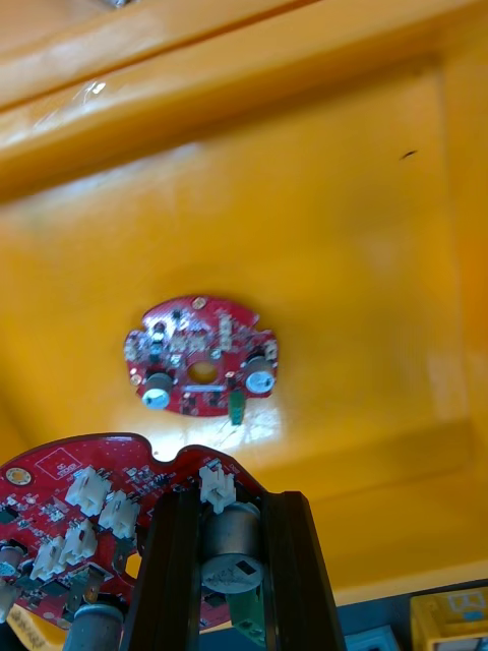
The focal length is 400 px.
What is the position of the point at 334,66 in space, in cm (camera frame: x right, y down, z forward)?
(4.1, -10.1, 16.1)

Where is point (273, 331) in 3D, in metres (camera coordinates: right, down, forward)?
(0.024, 0.009, 0.242)

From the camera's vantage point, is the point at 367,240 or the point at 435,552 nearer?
the point at 367,240

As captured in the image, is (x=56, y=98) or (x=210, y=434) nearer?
(x=56, y=98)

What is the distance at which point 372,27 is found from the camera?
134mm

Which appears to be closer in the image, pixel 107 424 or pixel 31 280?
pixel 31 280

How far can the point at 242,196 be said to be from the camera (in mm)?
212

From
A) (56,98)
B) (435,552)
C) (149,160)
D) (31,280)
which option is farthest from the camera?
(435,552)

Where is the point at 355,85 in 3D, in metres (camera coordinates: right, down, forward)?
(0.057, -0.108, 0.187)

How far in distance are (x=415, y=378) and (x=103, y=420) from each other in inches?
8.14

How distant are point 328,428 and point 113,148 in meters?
0.214

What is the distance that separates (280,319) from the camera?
0.787ft

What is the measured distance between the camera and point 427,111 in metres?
0.195

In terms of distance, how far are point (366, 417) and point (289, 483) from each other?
0.247ft

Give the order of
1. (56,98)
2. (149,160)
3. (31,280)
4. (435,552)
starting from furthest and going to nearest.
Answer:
(435,552)
(31,280)
(149,160)
(56,98)

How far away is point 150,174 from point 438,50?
0.476ft

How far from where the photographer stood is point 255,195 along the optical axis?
0.212 metres

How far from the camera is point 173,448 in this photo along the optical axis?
10.84 inches

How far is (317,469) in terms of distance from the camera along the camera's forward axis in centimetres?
28.4

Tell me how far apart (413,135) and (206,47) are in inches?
4.76

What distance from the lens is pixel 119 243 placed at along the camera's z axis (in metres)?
0.221

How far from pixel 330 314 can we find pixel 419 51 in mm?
135

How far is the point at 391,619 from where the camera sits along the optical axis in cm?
175.9
